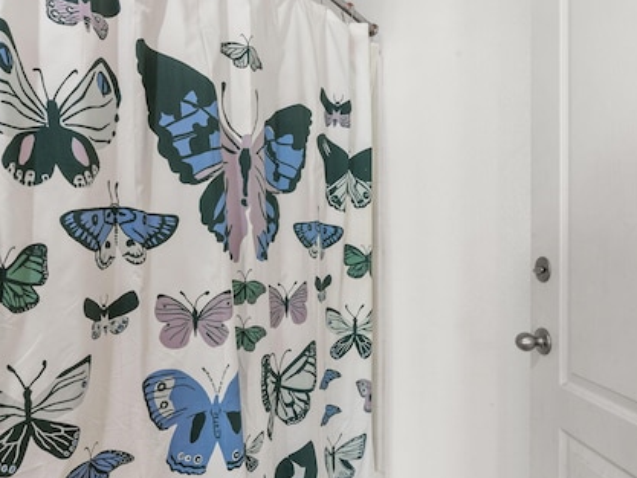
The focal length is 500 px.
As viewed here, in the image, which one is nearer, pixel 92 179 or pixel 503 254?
pixel 92 179

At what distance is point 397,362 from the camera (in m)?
1.60

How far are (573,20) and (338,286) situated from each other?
812 millimetres

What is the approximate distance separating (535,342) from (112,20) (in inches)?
43.0

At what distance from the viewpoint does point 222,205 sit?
0.98m

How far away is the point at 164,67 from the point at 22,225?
1.28 feet

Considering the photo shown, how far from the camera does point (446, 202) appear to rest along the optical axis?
1536mm

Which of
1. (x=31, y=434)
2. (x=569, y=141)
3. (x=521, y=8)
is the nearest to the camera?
(x=31, y=434)

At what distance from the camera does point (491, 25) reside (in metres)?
1.47

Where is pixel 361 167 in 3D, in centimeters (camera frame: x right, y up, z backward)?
(12, 21, -147)

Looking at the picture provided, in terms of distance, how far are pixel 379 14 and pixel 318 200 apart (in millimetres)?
723

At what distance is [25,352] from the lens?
68 cm

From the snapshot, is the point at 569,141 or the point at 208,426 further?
the point at 569,141

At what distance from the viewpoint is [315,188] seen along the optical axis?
1.31 meters

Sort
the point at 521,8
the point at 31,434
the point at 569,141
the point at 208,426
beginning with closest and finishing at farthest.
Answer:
the point at 31,434, the point at 208,426, the point at 569,141, the point at 521,8

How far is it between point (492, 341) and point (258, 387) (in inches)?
28.7

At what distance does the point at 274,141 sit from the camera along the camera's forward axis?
120cm

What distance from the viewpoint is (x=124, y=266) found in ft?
2.73

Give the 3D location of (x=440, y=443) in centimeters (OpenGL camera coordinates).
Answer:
(36, -62, -153)

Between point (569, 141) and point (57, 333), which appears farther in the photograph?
point (569, 141)

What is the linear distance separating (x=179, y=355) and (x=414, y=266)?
88cm

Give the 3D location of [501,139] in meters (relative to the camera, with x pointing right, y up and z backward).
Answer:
(0.50, 0.28, -1.45)

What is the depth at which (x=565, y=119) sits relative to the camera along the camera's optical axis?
44.2 inches
